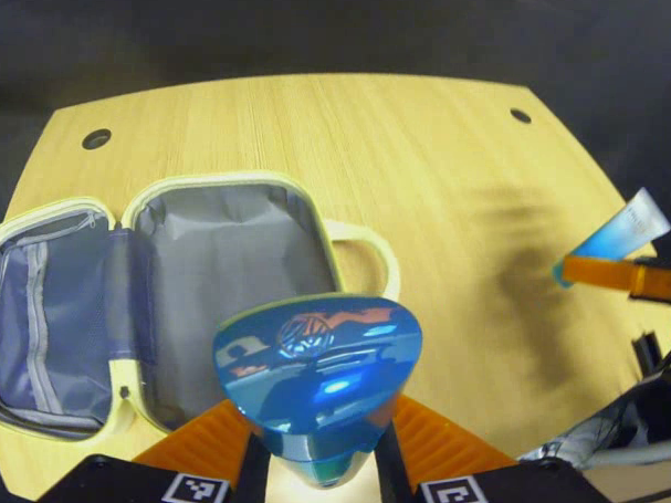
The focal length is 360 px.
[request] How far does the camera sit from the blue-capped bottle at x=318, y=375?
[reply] Approximately 84 mm.
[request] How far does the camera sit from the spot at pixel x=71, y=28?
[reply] Approximately 325 mm.
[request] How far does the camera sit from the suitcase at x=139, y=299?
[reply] Approximately 325 mm.
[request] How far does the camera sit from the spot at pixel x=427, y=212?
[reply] Approximately 471 mm.
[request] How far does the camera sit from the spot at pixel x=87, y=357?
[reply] Approximately 291 mm.
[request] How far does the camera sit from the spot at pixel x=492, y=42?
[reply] Approximately 565 mm.
